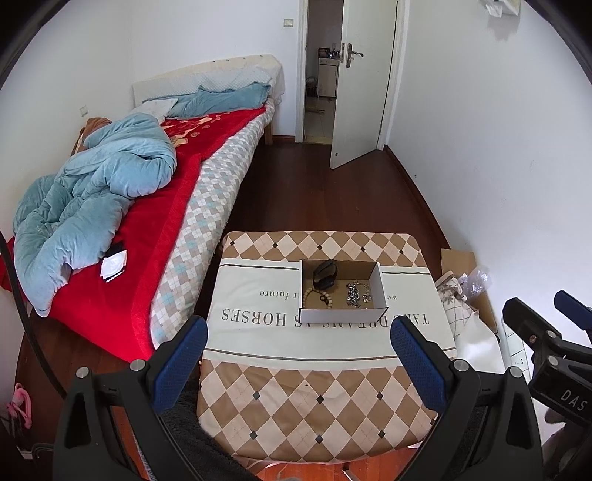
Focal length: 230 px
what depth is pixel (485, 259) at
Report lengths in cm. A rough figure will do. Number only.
83
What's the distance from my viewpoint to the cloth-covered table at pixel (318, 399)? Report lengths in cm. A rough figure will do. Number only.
36
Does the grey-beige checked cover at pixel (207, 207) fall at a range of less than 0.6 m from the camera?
No.
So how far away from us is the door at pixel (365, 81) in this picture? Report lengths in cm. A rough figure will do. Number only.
138
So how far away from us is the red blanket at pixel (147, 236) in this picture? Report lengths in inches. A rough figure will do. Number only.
22
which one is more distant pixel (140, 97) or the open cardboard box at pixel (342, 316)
pixel (140, 97)
